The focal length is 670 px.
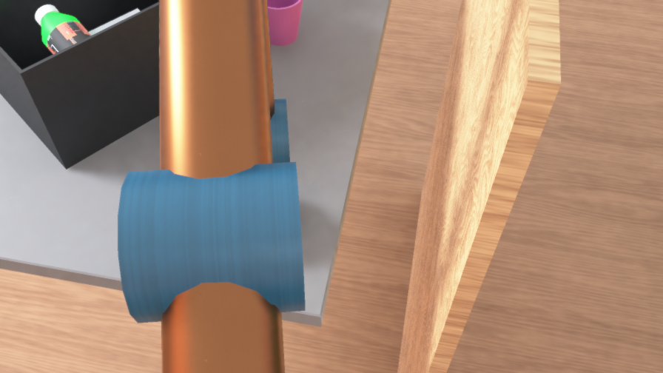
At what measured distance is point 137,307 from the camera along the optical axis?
0.990 feet

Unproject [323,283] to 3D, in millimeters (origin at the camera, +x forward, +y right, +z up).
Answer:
(781, -9, -113)

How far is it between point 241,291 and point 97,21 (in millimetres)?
831

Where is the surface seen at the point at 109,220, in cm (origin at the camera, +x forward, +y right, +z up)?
(82.9, -27.5, -4.3)

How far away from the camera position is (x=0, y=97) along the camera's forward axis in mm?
954

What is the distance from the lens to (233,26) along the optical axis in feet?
1.11

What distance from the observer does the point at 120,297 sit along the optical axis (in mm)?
1808

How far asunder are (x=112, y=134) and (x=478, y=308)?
3.963 feet

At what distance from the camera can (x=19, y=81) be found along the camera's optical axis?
30.37 inches

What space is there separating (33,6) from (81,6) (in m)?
0.07

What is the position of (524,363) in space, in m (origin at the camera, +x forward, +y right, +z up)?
(1.714, 0.495, -0.451)

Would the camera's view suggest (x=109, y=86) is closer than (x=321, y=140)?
Yes

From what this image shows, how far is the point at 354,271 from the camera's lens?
1869 mm

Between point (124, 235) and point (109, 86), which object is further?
point (109, 86)

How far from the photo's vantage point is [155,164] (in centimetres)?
88.4

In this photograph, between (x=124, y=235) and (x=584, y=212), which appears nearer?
(x=124, y=235)

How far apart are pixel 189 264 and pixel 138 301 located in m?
0.03

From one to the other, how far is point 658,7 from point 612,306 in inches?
54.35

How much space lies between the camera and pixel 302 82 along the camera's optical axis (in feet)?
3.22

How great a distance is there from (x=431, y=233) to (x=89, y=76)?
25.65 inches

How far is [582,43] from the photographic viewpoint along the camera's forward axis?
2.46 meters

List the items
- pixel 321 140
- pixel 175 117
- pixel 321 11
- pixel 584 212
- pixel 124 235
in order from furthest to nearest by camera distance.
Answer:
pixel 584 212
pixel 321 11
pixel 321 140
pixel 175 117
pixel 124 235

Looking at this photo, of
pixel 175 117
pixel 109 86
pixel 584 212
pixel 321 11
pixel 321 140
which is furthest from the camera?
pixel 584 212
